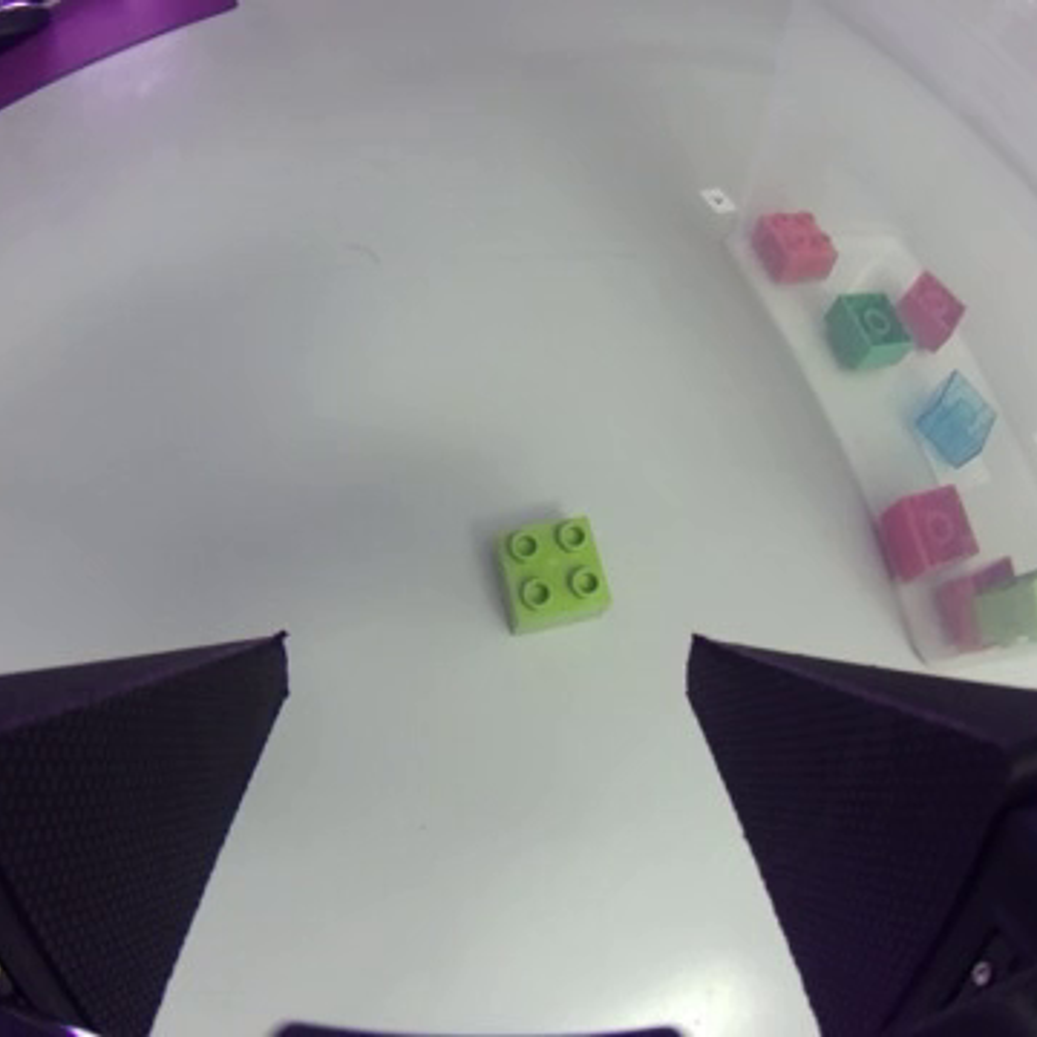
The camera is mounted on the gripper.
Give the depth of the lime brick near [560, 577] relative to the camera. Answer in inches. It's 8.2 inches away.
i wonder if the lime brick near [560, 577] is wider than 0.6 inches yes
